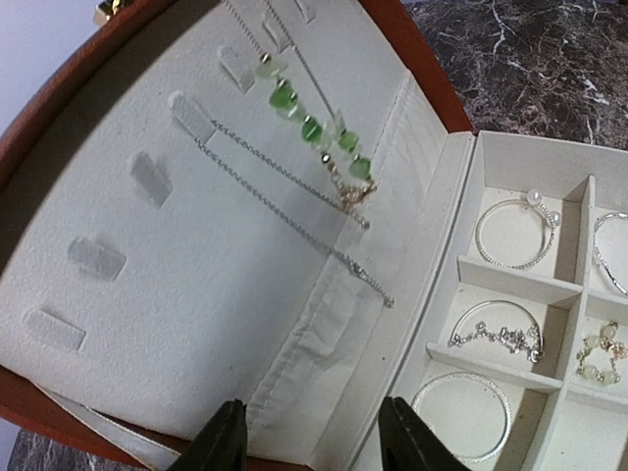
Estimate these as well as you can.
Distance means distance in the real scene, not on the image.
Prompt: Please estimate how far pixel 315,186 lies from pixel 126,409. Answer in a sentence.
Response: They're about 4.4 in apart.

Prompt: What is the distance between the camera and pixel 299,361? Tell me briefly.
Response: 5.2 in, roughly.

Prompt: From pixel 299,361, how far is pixel 417,418? Tell me briefly.
Response: Somewhere around 2.6 in.

